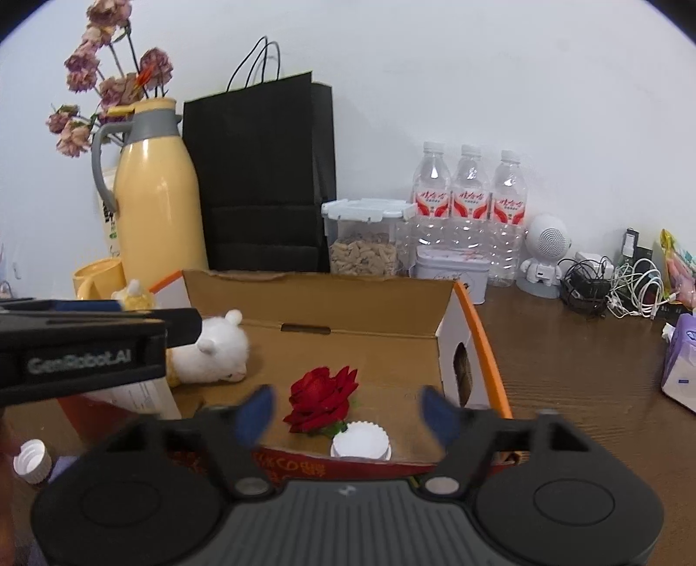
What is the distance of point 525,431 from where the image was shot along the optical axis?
0.077 meters

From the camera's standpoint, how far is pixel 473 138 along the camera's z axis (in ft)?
1.489

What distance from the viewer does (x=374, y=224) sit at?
0.415m

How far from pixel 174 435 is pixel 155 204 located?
0.400 metres

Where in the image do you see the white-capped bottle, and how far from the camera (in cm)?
[361, 444], 19.1 cm

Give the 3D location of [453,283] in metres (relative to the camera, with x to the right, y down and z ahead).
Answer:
(0.108, -0.032, 0.321)

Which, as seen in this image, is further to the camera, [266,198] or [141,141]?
[266,198]

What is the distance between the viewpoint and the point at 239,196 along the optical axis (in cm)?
47.3

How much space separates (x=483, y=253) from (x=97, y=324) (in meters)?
0.502

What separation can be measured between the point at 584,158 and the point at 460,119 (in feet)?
0.795

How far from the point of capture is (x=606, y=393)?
25.0 centimetres

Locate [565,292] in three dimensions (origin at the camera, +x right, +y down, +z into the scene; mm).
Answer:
(371, -38, 466)

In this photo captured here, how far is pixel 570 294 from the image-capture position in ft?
1.499

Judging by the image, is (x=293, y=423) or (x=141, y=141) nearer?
(x=293, y=423)

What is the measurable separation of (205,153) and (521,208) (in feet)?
1.718

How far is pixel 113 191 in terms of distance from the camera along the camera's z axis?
341 millimetres

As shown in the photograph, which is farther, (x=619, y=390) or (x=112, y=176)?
(x=112, y=176)

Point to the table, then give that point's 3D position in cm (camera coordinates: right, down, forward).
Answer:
(587, 383), at (25.3, 7.3, 26.9)

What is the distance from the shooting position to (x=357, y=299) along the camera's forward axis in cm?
34.8

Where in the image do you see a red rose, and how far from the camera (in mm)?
(324,399), 218 mm
